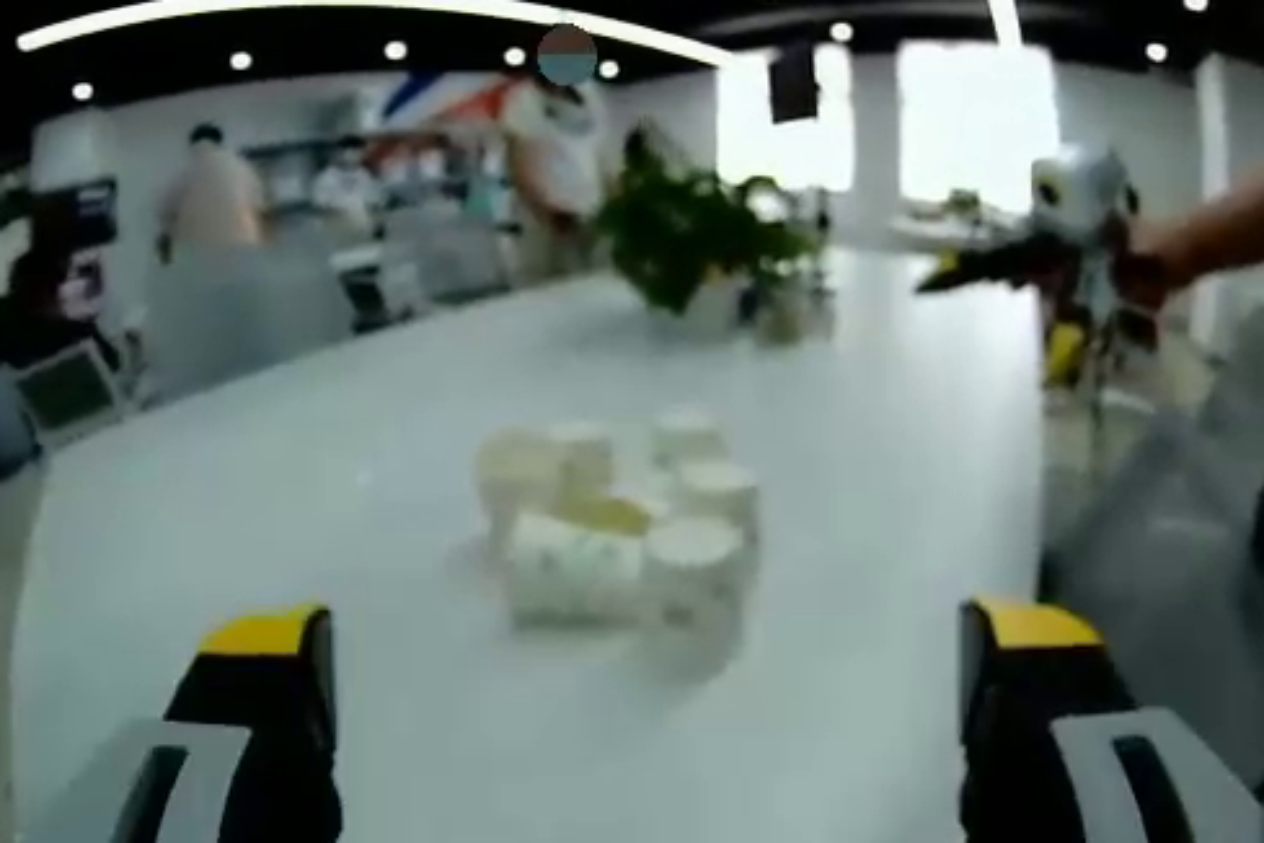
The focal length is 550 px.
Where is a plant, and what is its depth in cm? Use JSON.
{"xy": [675, 226], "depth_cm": 78.2}
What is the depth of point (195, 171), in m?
1.614
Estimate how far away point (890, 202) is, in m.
4.552
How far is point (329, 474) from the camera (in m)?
0.535
